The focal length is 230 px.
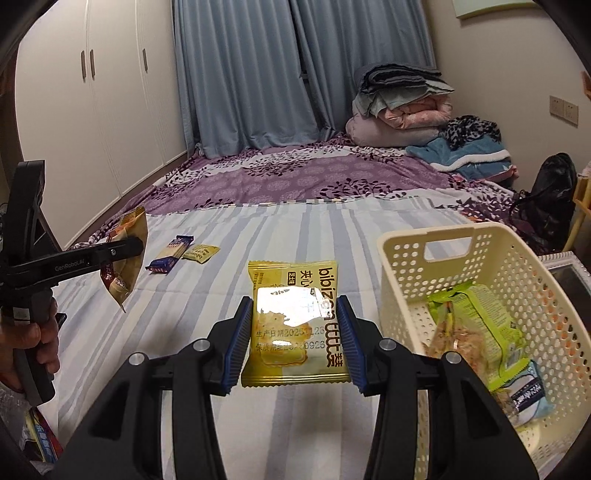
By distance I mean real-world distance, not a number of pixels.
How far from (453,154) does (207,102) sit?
156.4cm

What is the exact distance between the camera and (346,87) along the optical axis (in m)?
1.277

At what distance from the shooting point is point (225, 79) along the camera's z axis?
119.1cm

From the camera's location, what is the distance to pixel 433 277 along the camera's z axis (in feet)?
0.770

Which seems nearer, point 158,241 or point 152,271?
point 152,271

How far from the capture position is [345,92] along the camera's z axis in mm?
1296

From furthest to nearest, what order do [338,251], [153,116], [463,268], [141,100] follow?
[153,116]
[141,100]
[338,251]
[463,268]

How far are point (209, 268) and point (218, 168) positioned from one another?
103.7 centimetres

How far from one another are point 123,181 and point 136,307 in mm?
952

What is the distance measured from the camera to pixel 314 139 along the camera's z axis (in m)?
1.406

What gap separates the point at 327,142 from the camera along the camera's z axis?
1.318 metres

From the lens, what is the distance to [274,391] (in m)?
0.195

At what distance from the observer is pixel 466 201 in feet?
2.054

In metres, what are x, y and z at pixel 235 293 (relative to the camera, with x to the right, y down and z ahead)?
(-0.088, 0.075, 0.324)

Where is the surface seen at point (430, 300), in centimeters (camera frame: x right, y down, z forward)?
(17.1, 7.2, 24.5)

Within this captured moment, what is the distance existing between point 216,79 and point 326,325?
1.673 metres

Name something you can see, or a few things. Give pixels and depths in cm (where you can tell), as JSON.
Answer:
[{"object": "cream perforated plastic basket", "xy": [403, 295]}, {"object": "light-green snack packet", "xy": [477, 314], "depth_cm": 17.8}, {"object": "pale-blue packet", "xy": [528, 395]}, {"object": "flat yellow biscuit packet", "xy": [296, 325], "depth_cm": 11.0}]
